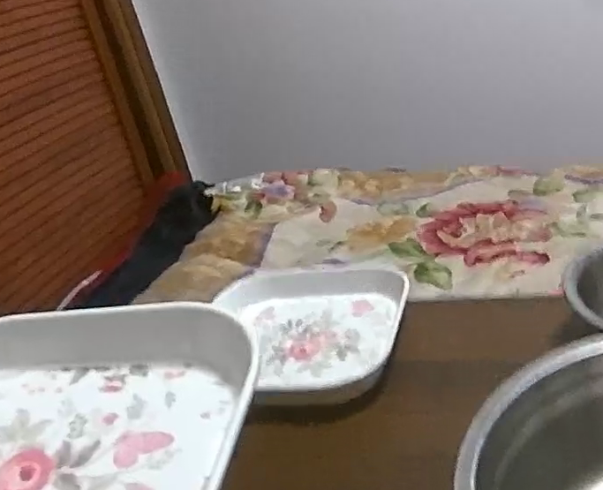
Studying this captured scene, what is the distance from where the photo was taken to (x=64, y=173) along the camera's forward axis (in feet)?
3.942

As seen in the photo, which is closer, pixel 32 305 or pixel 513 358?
pixel 513 358

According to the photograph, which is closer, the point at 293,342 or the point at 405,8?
the point at 293,342

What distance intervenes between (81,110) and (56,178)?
0.174 metres

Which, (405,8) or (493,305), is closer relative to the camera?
(493,305)

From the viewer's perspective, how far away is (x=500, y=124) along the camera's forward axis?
2064 millimetres

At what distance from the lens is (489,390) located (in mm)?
342

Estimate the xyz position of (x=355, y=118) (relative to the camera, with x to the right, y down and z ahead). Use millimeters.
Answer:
(192, -437, 2226)

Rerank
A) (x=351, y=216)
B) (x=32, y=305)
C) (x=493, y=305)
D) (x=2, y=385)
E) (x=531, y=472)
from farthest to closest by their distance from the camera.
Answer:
(x=351, y=216) → (x=32, y=305) → (x=493, y=305) → (x=531, y=472) → (x=2, y=385)

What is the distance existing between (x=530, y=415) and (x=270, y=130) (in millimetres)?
2156

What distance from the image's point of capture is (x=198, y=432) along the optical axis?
6.72 inches

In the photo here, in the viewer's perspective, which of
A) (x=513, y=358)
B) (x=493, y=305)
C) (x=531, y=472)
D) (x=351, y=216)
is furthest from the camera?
(x=351, y=216)

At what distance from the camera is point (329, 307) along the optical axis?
459 millimetres

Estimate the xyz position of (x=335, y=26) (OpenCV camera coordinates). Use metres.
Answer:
(0.131, -0.732, 2.106)

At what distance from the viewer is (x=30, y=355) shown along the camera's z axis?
21.0 centimetres

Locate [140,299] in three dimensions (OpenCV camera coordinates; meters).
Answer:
(-0.277, 0.092, 1.102)

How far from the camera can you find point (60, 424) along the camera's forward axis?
0.183 m

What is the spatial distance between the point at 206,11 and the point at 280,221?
3.930 ft

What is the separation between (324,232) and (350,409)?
968mm

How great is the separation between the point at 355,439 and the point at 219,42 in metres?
2.121

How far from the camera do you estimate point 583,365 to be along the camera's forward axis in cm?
26.1

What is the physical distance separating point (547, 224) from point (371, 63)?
1.138 meters

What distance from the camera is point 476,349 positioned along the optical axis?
0.380 meters
